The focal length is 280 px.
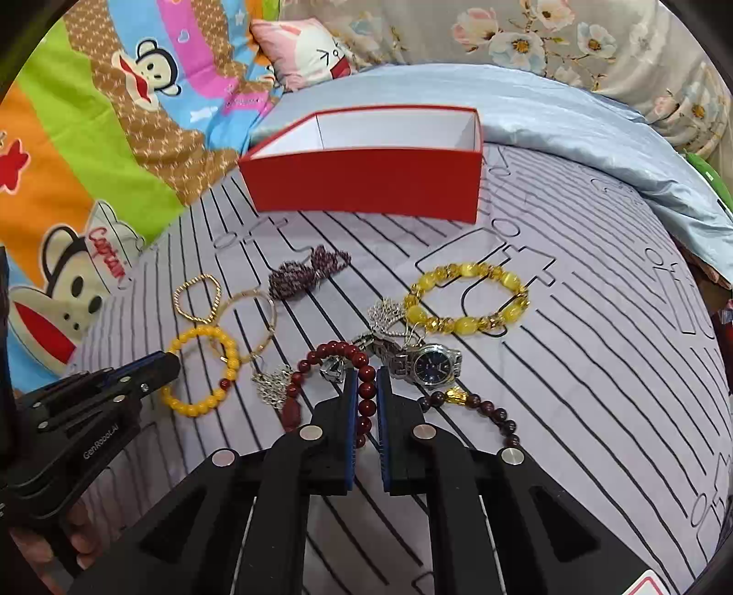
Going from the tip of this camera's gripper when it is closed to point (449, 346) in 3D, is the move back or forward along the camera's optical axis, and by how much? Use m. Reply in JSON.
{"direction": "forward", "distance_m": 0.030}

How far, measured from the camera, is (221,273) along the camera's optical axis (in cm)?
22.7

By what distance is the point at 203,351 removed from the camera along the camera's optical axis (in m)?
0.179

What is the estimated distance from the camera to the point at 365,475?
121mm

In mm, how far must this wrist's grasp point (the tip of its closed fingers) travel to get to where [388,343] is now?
35

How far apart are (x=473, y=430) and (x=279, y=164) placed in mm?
253

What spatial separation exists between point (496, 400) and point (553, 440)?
0.134 feet

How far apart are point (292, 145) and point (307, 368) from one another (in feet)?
0.973

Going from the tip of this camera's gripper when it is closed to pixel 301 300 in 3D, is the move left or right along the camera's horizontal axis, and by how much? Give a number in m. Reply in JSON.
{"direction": "left", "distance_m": 0.047}

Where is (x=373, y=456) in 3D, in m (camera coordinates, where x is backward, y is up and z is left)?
(-0.127, -0.073, -0.003)

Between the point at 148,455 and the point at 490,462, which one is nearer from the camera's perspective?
the point at 490,462

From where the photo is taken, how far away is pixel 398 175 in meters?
0.206

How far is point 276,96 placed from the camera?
60.5 cm

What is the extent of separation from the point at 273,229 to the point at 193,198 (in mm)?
294

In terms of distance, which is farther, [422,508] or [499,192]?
[499,192]

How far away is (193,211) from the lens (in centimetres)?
32.2

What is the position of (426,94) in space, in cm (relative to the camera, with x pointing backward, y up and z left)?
(-45.4, 43.7, -12.1)

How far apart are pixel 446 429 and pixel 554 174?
0.330 metres

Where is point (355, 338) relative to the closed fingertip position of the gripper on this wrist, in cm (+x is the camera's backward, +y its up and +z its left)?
(-3.7, 1.9, 0.8)

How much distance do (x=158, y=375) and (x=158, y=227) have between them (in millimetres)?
294

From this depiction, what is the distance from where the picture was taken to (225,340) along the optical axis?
6.91 inches

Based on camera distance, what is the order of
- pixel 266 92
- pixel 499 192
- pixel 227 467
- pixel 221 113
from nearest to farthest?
pixel 227 467, pixel 499 192, pixel 221 113, pixel 266 92

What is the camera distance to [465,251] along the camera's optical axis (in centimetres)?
20.2

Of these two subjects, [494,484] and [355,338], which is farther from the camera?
[355,338]

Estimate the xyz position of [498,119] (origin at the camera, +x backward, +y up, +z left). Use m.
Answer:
(-0.322, 0.281, -0.195)

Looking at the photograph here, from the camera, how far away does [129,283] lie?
25.0 cm

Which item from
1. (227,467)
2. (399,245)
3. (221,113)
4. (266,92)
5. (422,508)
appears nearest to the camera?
(227,467)
